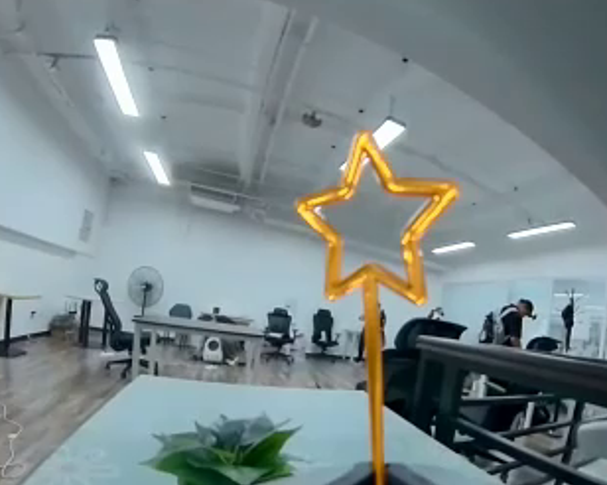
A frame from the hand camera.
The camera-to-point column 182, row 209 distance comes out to 5.89 metres.
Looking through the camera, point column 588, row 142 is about 1.17 metres away.
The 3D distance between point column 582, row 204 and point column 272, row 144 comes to 5.29 metres.
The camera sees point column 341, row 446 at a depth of 0.53 metres.
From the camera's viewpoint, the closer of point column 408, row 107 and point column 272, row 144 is point column 408, row 107.
